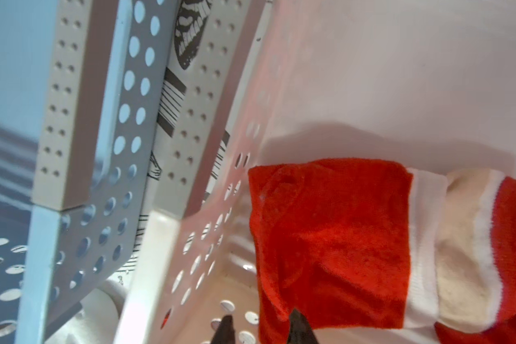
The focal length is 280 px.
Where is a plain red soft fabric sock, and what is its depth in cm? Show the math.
Position in the image: (330, 207)
Opposite edges: (328, 159), (341, 326)
Apparent size = sqrt((341 - 328)**2 + (326 - 159)**2) = 168 px
Actual size ~ 7.9 cm
Depth = focal length * actual size / apparent size = 280 * 7.9 / 168 = 13.2 cm
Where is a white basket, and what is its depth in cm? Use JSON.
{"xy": [436, 62], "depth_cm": 14.7}
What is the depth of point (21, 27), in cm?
17.5
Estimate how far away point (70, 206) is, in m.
0.10
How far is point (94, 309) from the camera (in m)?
0.18
